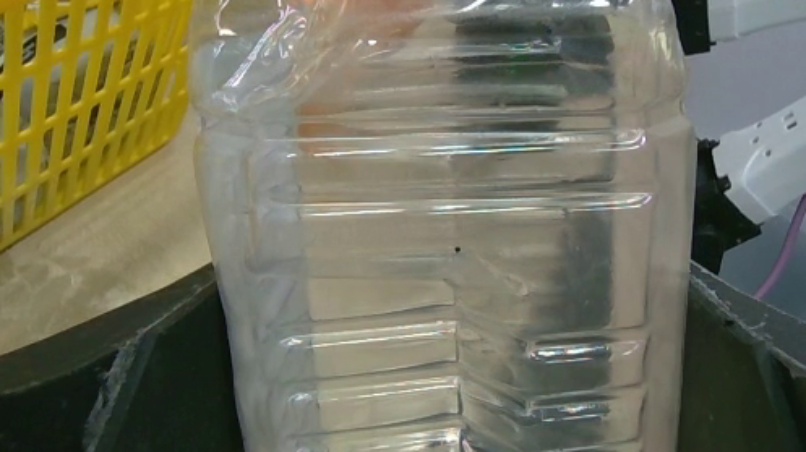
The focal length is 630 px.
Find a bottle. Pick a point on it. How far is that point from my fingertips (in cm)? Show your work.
Where the fingertips would meet: at (462, 252), depth ~ 14.8 cm
Bottle: at (445, 159), depth ~ 9.0 cm
Ahead = object depth - fingertip depth = 9.0 - 14.8 = -5.8 cm
Right of the fingertips ~ 0.1 cm
Down from the fingertips ~ -2.3 cm
Total distance = sqrt(ahead**2 + right**2 + down**2) = sqrt((-5.8)**2 + 0.1**2 + (-2.3)**2) = 6.2 cm
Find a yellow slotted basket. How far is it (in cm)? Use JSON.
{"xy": [77, 20], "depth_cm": 27.8}
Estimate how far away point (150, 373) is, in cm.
8.6
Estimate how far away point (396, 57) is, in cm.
8.9
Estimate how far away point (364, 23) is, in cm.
8.9
